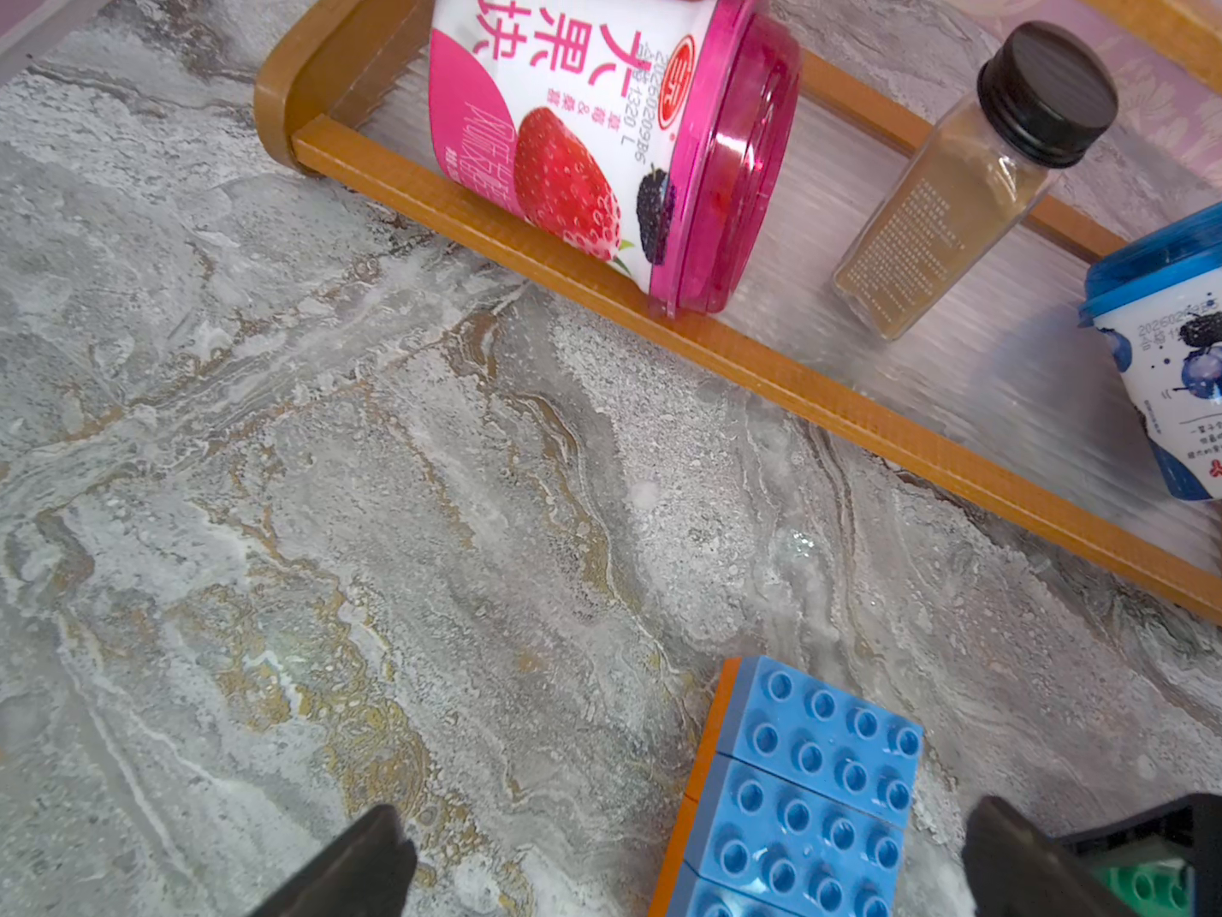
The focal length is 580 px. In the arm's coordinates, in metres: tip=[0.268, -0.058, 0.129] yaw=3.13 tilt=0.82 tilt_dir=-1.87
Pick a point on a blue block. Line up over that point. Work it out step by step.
Blue block: at (801, 729)
Spot straight below the gripper: (592, 758)
Offset right in the image ~ 0.061 m
Offset up in the image ~ 0.010 m
Image right, in the arm's axes = (cos(yaw), sin(yaw)) = (cos(3.13), sin(3.13)) = (-1.000, 0.012)
Image up, in the arm's axes = (-sin(yaw), cos(yaw)) = (-0.012, -1.000)
Move = offset right * image right + offset up * image up = 0.061 * (-1.000, 0.012) + 0.010 * (-0.012, -1.000) = (-0.061, -0.009) m
New position = tip + move = (0.268, -0.058) + (-0.061, -0.009) = (0.207, -0.067) m
Distance to move = sqrt((-0.061)**2 + (-0.009)**2) = 0.062 m
Lined up before moving (within 0.02 m)? 0.062 >= 0.02, so no
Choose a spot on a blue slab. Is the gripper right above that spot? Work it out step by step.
Blue slab: at (778, 842)
Spot straight below the gripper: (592, 758)
Offset right in the image ~ 0.051 m
Offset up in the image ~ -0.020 m
Image right, in the arm's axes = (cos(yaw), sin(yaw)) = (cos(3.13), sin(3.13)) = (-1.000, 0.012)
Image up, in the arm's axes = (-sin(yaw), cos(yaw)) = (-0.012, -1.000)
Move = offset right * image right + offset up * image up = 0.051 * (-1.000, 0.012) + (-0.020) * (-0.012, -1.000) = (-0.051, 0.021) m
New position = tip + move = (0.268, -0.058) + (-0.051, 0.021) = (0.217, -0.037) m
Distance to move = sqrt((-0.051)**2 + 0.021**2) = 0.055 m
Lined up (within 0.02 m)? 0.055 >= 0.02, so no
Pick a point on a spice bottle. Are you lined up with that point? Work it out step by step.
Spice bottle: at (1041, 108)
Spot straight below the gripper: (592, 758)
Offset right in the image ~ 0.110 m
Offset up in the image ~ 0.178 m
Image right, in the arm's axes = (cos(yaw), sin(yaw)) = (cos(3.13), sin(3.13)) = (-1.000, 0.012)
Image up, in the arm's axes = (-sin(yaw), cos(yaw)) = (-0.012, -1.000)
Move = offset right * image right + offset up * image up = 0.110 * (-1.000, 0.012) + 0.178 * (-0.012, -1.000) = (-0.112, -0.177) m
New position = tip + move = (0.268, -0.058) + (-0.112, -0.177) = (0.156, -0.235) m
Distance to move = sqrt((-0.112)**2 + (-0.177)**2) = 0.209 m
Lined up (within 0.02 m)? 0.209 >= 0.02, so no
